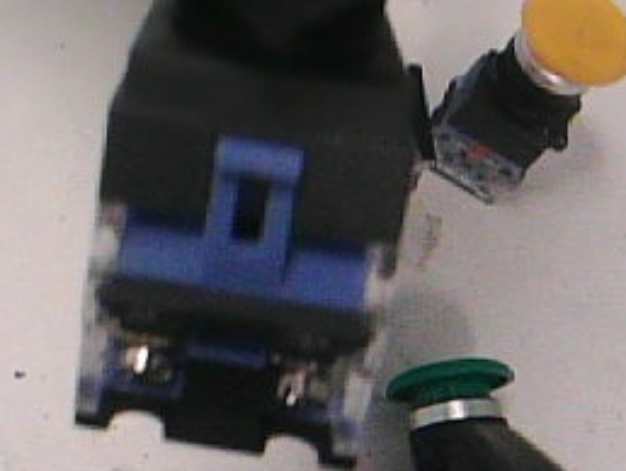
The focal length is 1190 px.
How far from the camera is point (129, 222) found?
3.99 inches

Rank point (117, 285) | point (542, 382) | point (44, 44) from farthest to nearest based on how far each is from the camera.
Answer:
point (542, 382), point (44, 44), point (117, 285)

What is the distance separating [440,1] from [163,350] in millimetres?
361

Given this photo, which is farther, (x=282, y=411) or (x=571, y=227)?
(x=571, y=227)

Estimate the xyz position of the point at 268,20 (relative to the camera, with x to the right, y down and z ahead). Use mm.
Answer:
(-4, -18, 98)

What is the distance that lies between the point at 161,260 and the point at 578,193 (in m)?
0.37

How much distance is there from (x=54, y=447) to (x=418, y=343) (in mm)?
128

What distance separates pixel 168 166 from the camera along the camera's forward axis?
100 mm

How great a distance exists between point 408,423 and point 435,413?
2.0 centimetres

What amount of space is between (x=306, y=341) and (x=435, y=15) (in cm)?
35.6

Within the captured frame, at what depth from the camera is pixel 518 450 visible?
0.367ft

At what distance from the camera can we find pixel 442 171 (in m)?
0.43

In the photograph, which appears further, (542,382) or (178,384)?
(542,382)

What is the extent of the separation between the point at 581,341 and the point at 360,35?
332 millimetres

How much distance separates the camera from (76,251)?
36.0 cm

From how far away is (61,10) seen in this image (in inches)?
15.20

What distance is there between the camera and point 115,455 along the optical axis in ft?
1.11

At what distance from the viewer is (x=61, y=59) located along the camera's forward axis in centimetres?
37.9

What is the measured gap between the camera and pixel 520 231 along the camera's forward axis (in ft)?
1.43

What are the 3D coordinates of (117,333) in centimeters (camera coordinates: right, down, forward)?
(-1.8, 0.9, 10.6)

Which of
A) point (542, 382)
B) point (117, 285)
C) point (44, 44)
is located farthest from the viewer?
point (542, 382)

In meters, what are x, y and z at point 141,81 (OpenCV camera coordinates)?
(-0.014, -0.013, 0.100)

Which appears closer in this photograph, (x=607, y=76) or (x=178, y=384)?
(x=178, y=384)
